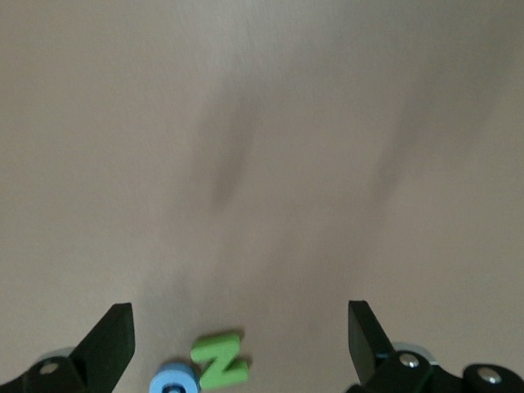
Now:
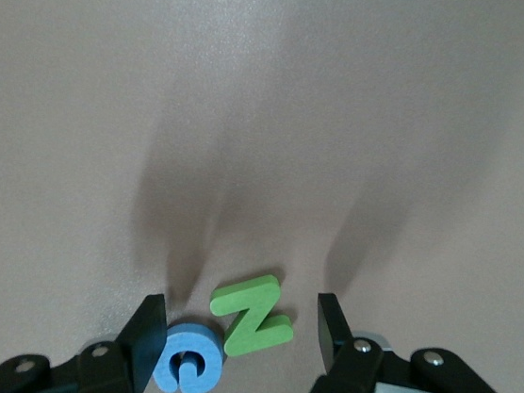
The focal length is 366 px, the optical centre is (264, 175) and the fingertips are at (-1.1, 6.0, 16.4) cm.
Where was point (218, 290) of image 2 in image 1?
[197, 341]
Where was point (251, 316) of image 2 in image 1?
[218, 361]
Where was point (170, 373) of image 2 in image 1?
out of view
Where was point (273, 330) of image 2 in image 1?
[234, 372]
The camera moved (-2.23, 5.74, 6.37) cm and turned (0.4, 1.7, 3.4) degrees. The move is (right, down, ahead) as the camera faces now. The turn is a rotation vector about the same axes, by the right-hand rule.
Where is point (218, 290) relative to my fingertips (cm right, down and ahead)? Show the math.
Match in image 1: (197, 341)
Lens distortion: small
With the camera's turn undone = (197, 341) rotated by (-0.4, -1.7, -3.4) degrees = (196, 349)
Parallax in y = 349 - 290 = 59 px
Pixels from centre = 349 - 175 = 174 px
Depth = (focal length · move down - pixels from centre · move ahead) / parallax = (366 · 5.74 - 174 · 6.37) / 59 = (2100.84 - 1108.38) / 59 = 992.46 / 59 = 16.8 cm
Right of the camera = (x - centre x) · depth / focal length = (218 - 264) · 16.8 / 366 = -2.1 cm
Down from the camera = (y - centre y) · depth / focal length = (290 - 175) · 16.8 / 366 = 5.3 cm
Offset = (right, down, depth) - fingertips = (-2.1, 5.3, 16.8) - (-1.1, 6.0, 16.4) = (-1.0, -0.7, 0.4) cm
Between the fingers? maybe
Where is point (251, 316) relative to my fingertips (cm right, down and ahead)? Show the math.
Match in image 1: (218, 361)
Lens distortion: small
With the camera's turn undone = (218, 361) rotated by (-0.4, -1.7, -3.4) degrees = (218, 368)
Parallax in y = 368 - 316 = 52 px
Pixels from centre = 368 - 175 = 193 px
Depth = (focal length · move down - pixels from centre · move ahead) / parallax = (366 · 5.74 - 193 · 6.37) / 52 = (2100.84 - 1229.41) / 52 = 871.43 / 52 = 16.8 cm
Right of the camera = (x - centre x) · depth / focal length = (251 - 264) · 16.8 / 366 = -0.6 cm
Down from the camera = (y - centre y) · depth / focal length = (316 - 175) · 16.8 / 366 = 6.5 cm
Offset = (right, down, depth) - fingertips = (-0.6, 6.5, 16.8) - (-1.1, 6.0, 16.4) = (0.5, 0.5, 0.4) cm
Between the fingers? yes
